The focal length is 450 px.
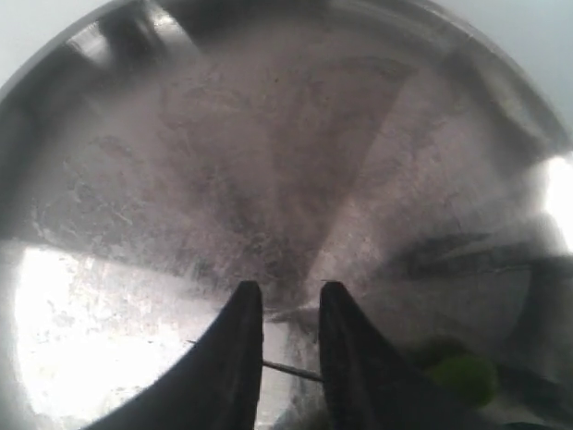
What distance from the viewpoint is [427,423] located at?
6.3 centimetres

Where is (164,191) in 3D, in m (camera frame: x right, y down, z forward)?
(-0.048, -0.009, 0.177)

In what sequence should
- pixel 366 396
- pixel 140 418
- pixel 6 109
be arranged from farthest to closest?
pixel 6 109 > pixel 366 396 > pixel 140 418

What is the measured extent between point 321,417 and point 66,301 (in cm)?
10.7

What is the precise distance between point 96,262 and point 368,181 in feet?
0.361

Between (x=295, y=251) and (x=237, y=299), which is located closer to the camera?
(x=237, y=299)

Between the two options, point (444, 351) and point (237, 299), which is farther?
point (444, 351)

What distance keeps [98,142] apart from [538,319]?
18.7 cm

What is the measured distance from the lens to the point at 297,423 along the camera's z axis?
181mm

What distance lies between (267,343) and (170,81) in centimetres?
10.8

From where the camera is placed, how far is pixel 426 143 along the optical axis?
0.602 feet

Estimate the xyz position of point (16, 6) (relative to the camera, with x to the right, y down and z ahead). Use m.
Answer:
(-0.105, -0.081, 0.175)

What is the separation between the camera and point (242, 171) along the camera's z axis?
7.04 inches

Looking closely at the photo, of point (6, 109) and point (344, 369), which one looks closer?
point (344, 369)

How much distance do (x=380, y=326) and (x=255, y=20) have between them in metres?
0.132

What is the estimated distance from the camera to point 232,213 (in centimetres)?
17.9

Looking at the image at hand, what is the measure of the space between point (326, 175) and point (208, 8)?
0.079 meters

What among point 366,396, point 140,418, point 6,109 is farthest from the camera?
point 6,109

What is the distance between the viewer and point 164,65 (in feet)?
0.568

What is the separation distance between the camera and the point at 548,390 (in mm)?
185

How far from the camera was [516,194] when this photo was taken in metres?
0.186

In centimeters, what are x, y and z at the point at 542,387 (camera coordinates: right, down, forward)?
(10.1, 6.8, 18.5)

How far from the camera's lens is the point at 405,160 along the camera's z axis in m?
0.183
